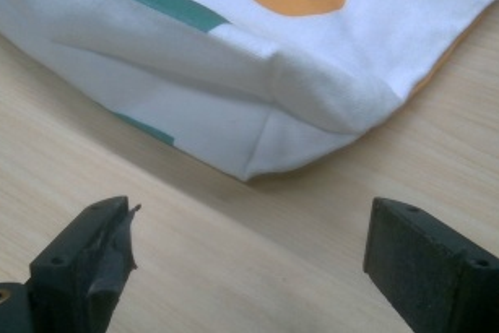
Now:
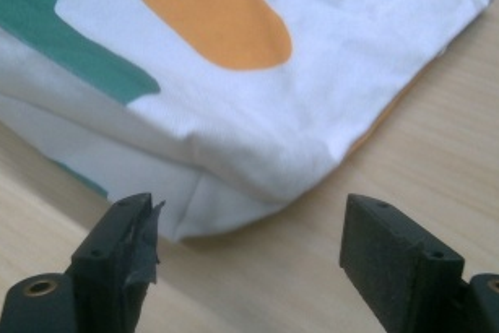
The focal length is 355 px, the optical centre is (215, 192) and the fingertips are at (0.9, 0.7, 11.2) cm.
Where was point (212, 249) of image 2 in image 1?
[276, 189]
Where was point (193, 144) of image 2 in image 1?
[275, 65]
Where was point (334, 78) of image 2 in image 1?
[390, 23]
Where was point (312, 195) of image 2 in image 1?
[373, 139]
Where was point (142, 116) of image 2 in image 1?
[224, 40]
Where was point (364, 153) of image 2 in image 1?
[423, 99]
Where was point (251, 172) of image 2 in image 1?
[327, 98]
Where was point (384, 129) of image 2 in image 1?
[442, 75]
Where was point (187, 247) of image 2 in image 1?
[252, 188]
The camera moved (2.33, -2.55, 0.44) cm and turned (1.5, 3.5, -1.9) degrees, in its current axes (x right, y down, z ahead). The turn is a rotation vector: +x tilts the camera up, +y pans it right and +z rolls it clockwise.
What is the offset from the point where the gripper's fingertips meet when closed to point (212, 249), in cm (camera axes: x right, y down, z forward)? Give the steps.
Match in image 1: (276, 189)
Lens distortion: small
With the camera's turn undone = (276, 189) rotated by (-1.5, -3.5, 1.9) degrees = (254, 200)
Parallax in y = 200 - 249 = -49 px
Pixels from centre = 200 - 192 = 8 px
Depth = (focal length * move down - pixels from centre * move ahead) / parallax = (355 * (-2.55) - 8 * 0.44) / (-49) = (-905.25 - 3.52) / (-49) = -908.77 / (-49) = 18.5 cm
Right of the camera = (x - centre x) * depth / focal length = (212 - 215) * 18.5 / 355 = -0.2 cm
Down from the camera = (y - centre y) * depth / focal length = (249 - 192) * 18.5 / 355 = 3.0 cm
From the fingertips = (right, down, depth) - fingertips = (-0.2, 3.0, 18.5) - (0.9, 0.7, 11.2) = (-1.1, 2.3, 7.3) cm
Between the fingers? no
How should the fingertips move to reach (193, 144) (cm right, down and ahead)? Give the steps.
Match in image 1: (275, 65)
Lens distortion: small
With the camera's turn undone = (275, 65) rotated by (-1.5, -3.5, 1.9) degrees = (256, 78)
Parallax in y = 78 - 144 = -66 px
Pixels from centre = 78 - 192 = -114 px
Depth = (focal length * move down - pixels from centre * move ahead) / parallax = (355 * (-2.55) - (-114) * 0.44) / (-66) = (-905.25 - (-50.16)) / (-66) = -855.09 / (-66) = 13.0 cm
Right of the camera = (x - centre x) * depth / focal length = (193 - 215) * 13.0 / 355 = -0.8 cm
Down from the camera = (y - centre y) * depth / focal length = (144 - 192) * 13.0 / 355 = -1.8 cm
From the fingertips = (right, down, depth) - fingertips = (-0.8, -1.8, 13.0) - (0.9, 0.7, 11.2) = (-1.7, -2.5, 1.8) cm
Between the fingers? no
